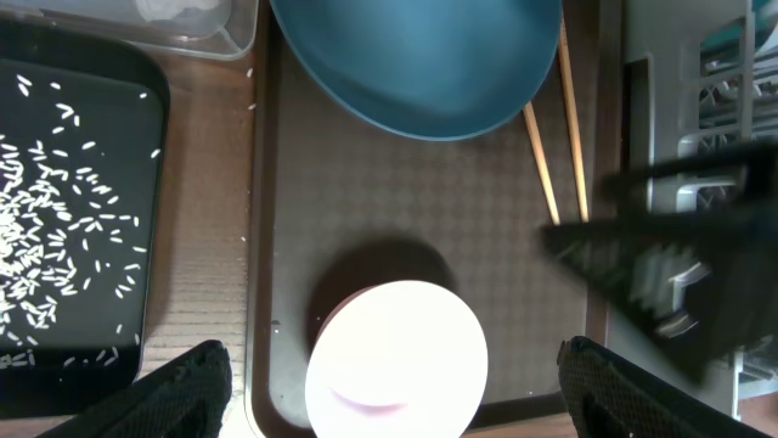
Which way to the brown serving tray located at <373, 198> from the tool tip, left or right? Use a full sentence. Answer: To center on the brown serving tray located at <373, 198>, the arm must translate left.
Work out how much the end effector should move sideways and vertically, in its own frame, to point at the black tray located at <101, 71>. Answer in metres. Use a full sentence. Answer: The in-plane displacement from the gripper axis to the black tray located at <101, 71> amounts to 0.163 metres left and 0.050 metres up.
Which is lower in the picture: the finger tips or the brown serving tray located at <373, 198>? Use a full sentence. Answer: In the picture, the finger tips appear lower than the brown serving tray located at <373, 198>.
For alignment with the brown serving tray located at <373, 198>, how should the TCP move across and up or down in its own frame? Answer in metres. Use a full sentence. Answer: In gripper coordinates, pointing the fingers straight at the brown serving tray located at <373, 198> calls for a shift of 0.013 metres left and 0.039 metres down.
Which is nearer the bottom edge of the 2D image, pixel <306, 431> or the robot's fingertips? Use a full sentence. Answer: Pixel <306, 431> is closer to the bottom edge than the robot's fingertips.
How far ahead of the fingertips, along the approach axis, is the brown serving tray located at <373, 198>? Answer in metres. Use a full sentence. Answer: To be level with the brown serving tray located at <373, 198>, the gripper must still advance 0.189 metres.
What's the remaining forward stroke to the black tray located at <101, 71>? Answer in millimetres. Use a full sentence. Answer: The remaining forward travel before the fingers are even with the black tray located at <101, 71> is 163 millimetres.
